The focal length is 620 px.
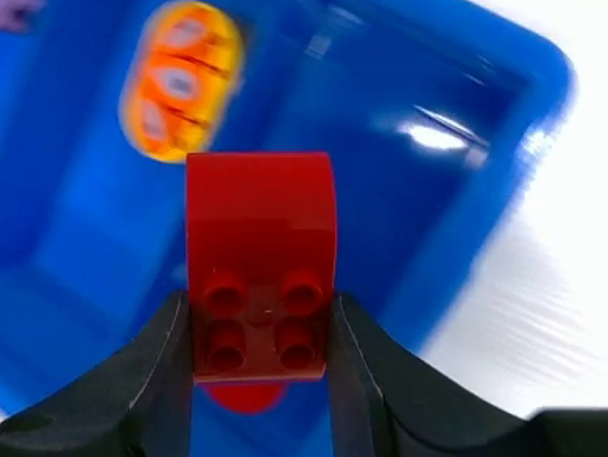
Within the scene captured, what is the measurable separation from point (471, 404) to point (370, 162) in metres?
0.18

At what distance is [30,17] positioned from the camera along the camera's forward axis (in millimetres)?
259

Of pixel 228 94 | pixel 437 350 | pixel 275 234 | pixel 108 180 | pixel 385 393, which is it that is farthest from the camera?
pixel 108 180

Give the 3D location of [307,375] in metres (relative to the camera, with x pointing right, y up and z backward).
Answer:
(0.001, -0.033, -0.141)

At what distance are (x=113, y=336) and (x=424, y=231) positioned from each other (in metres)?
0.15

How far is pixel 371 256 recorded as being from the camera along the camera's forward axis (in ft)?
0.84

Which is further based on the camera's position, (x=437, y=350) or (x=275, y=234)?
(x=437, y=350)

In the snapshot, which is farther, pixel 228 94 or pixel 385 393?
pixel 228 94

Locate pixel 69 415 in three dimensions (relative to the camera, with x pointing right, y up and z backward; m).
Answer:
(-0.029, -0.023, -0.075)

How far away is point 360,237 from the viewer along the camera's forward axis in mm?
256

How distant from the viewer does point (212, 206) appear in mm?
126

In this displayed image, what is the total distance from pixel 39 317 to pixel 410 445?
0.24 meters

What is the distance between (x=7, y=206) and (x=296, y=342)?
0.18m

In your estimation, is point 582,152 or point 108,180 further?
point 108,180

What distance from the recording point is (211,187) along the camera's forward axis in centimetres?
12.7

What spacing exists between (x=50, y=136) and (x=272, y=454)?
16.7 centimetres

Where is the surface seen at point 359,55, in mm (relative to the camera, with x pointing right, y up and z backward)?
(22, 69, -244)

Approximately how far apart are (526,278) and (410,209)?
2.03 inches

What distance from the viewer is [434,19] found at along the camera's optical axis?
161 mm

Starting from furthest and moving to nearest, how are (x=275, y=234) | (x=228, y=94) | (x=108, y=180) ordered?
(x=108, y=180), (x=228, y=94), (x=275, y=234)

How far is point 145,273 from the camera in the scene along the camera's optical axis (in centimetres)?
28.2

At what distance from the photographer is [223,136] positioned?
0.713 feet

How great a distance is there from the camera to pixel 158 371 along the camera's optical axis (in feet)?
0.30
